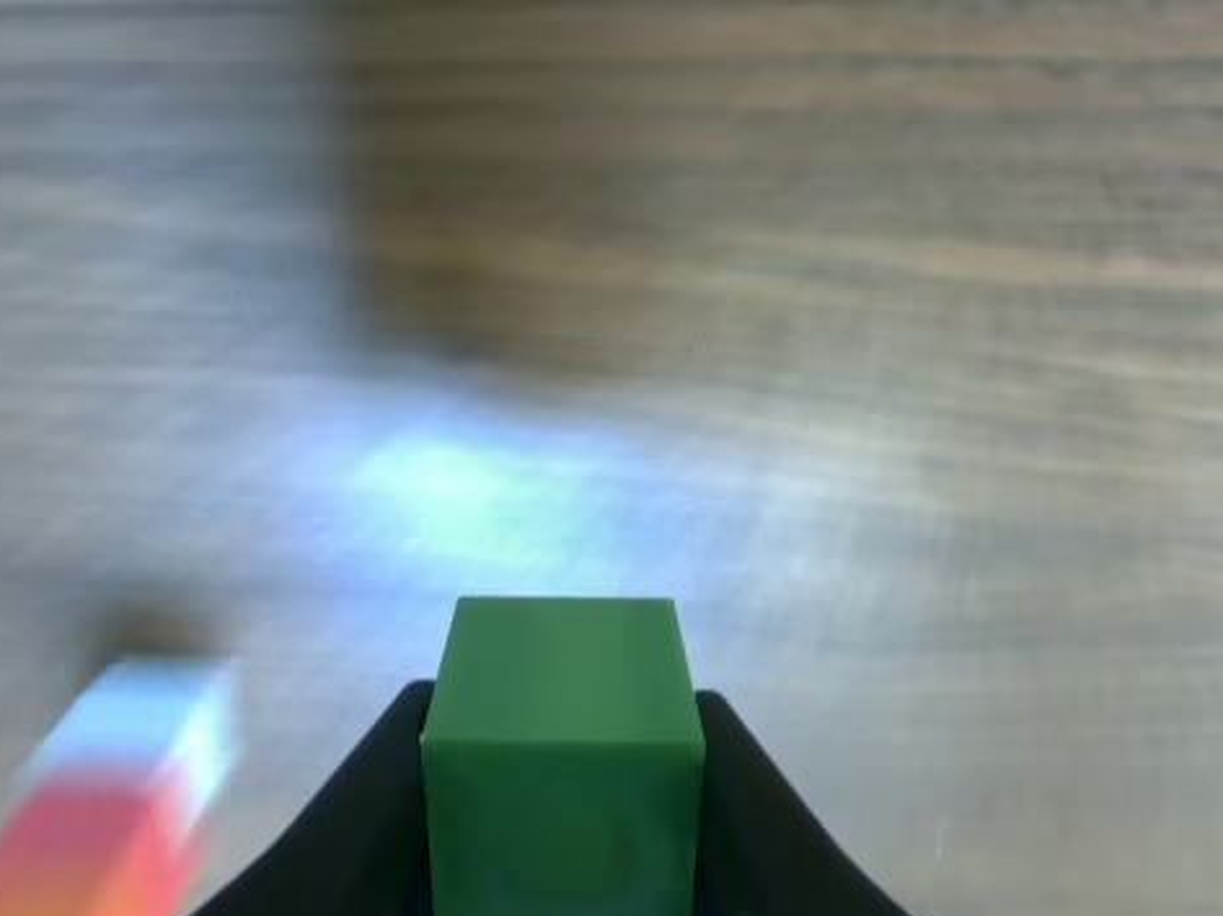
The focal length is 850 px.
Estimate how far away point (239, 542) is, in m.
0.175
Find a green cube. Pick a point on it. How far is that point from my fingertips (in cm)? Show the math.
Where the fingertips would meet: at (559, 735), depth ≈ 9.9 cm
Green cube: at (564, 738), depth ≈ 8.4 cm
Forward = object depth - fingertip depth = 8.4 - 9.9 = -1.5 cm
Right of the fingertips ≈ 0.0 cm
Down from the fingertips ≈ -0.4 cm
Distance = √(forward² + right² + down²) = √((-1.5)² + 0.0² + (-0.4)²) = 1.6 cm
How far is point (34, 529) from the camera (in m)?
0.172
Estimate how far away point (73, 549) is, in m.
0.175
